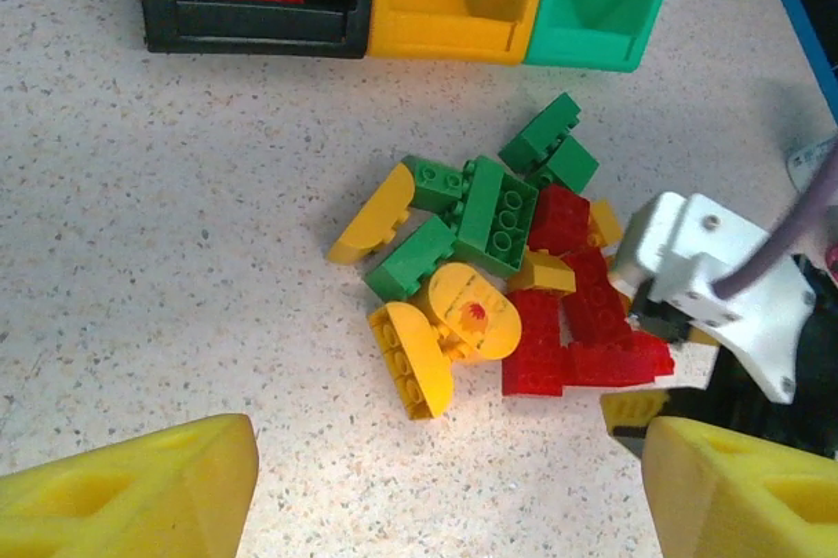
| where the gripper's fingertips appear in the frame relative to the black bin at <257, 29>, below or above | Below |
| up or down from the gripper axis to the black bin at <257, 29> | Up |
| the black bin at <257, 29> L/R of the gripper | Left |
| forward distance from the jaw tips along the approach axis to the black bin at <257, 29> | 25 centimeters |
